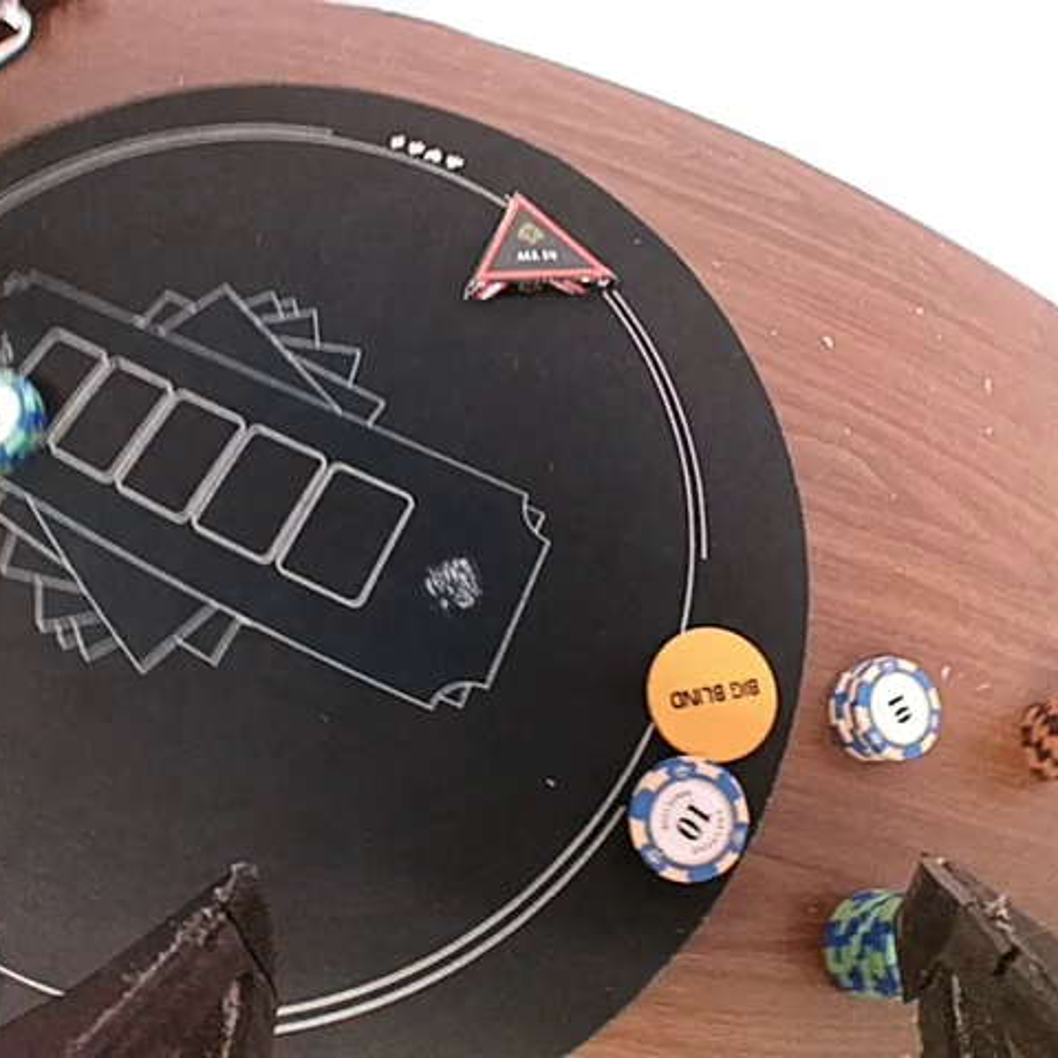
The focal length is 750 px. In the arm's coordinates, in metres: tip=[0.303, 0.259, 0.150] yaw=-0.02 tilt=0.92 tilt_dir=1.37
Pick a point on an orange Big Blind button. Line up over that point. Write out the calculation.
Orange Big Blind button: at (710, 688)
Going straight down, the gripper lands at: (493, 901)
Error right in the image ≈ 0.074 m
Error up in the image ≈ 0.072 m
Image right, in the arm's axes = (cos(yaw), sin(yaw)) = (cos(-0.02), sin(-0.02)) = (1.000, -0.020)
Image up, in the arm's axes = (-sin(yaw), cos(yaw)) = (0.020, 1.000)
Move = error right × image right + error up × image up = 0.074 × (1.000, -0.020) + 0.072 × (0.020, 1.000) = (0.075, 0.071) m
Target = tip + move = (0.303, 0.259) + (0.075, 0.071) = (0.378, 0.330) m
Length of the move = √(0.075² + 0.071²) = 0.103 m
Lined up before moving (within 0.02 m)? 0.103 ≥ 0.02, so no
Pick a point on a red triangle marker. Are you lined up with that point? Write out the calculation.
Red triangle marker: at (530, 254)
Going straight down, the gripper lands at: (493, 901)
Error right in the image ≈ 0.003 m
Error up in the image ≈ 0.256 m
Image right, in the arm's axes = (cos(yaw), sin(yaw)) = (cos(-0.02), sin(-0.02)) = (1.000, -0.020)
Image up, in the arm's axes = (-sin(yaw), cos(yaw)) = (0.020, 1.000)
Move = error right × image right + error up × image up = 0.003 × (1.000, -0.020) + 0.256 × (0.020, 1.000) = (0.008, 0.256) m
Target = tip + move = (0.303, 0.259) + (0.008, 0.256) = (0.311, 0.515) m
Length of the move = √(0.008² + 0.256²) = 0.256 m
Lined up (within 0.02 m)? 0.256 ≥ 0.02, so no
